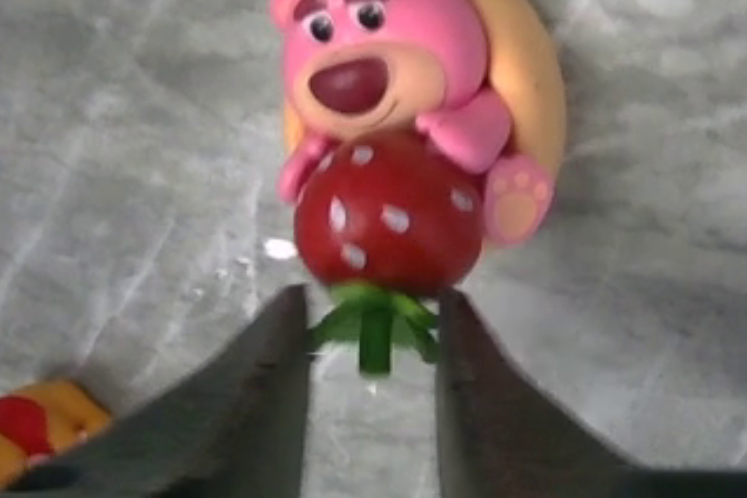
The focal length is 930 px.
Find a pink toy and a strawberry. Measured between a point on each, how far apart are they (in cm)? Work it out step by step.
Pink toy: at (384, 36), depth ≈ 14.9 cm
Strawberry: at (391, 231), depth ≈ 14.0 cm
Offset across the image ≈ 3.1 cm
Depth offset = 14.9 - 14.0 = 0.9 cm
Total distance = √(offset across the image² + depth offset²) = √(3.1² + 0.9²) = 3.2 cm
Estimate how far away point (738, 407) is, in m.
0.182
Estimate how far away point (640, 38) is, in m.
0.170
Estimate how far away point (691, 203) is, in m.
0.175
